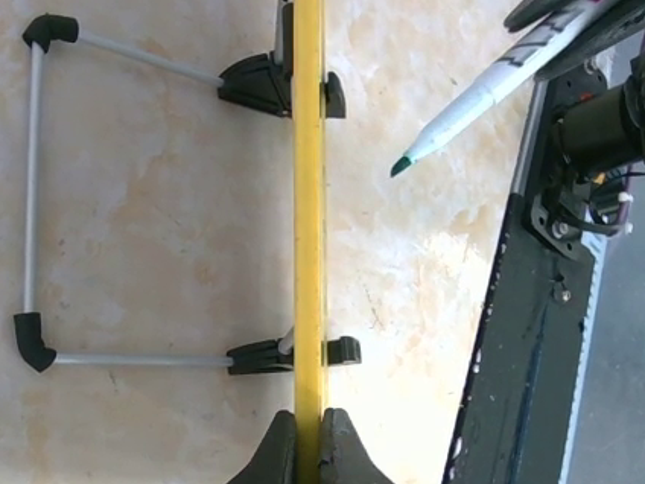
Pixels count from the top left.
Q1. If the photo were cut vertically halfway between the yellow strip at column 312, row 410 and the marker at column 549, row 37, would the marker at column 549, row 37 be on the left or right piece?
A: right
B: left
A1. A

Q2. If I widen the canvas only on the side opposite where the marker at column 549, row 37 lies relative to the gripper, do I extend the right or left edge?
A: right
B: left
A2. B

